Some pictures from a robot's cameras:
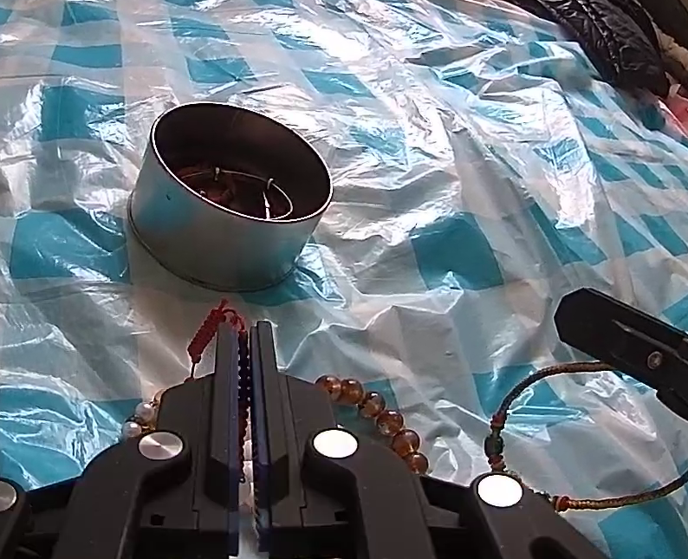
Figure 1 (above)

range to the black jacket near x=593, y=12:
0.907 m
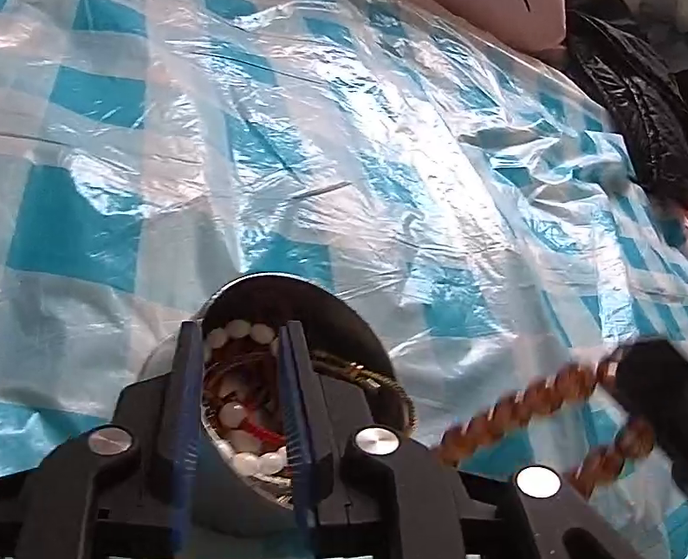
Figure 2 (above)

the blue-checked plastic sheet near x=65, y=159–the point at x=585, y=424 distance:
0.339 m
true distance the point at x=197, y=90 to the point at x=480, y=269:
0.228 m
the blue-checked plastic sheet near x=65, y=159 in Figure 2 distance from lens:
0.217 m
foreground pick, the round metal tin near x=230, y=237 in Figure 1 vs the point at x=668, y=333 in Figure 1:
the point at x=668, y=333 in Figure 1
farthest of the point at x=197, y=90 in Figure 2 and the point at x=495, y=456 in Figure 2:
the point at x=197, y=90 in Figure 2
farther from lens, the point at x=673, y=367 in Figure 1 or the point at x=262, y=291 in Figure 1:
the point at x=262, y=291 in Figure 1
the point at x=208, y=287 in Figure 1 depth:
0.253 m
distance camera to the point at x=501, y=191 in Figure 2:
0.535 m
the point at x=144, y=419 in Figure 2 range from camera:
0.085 m
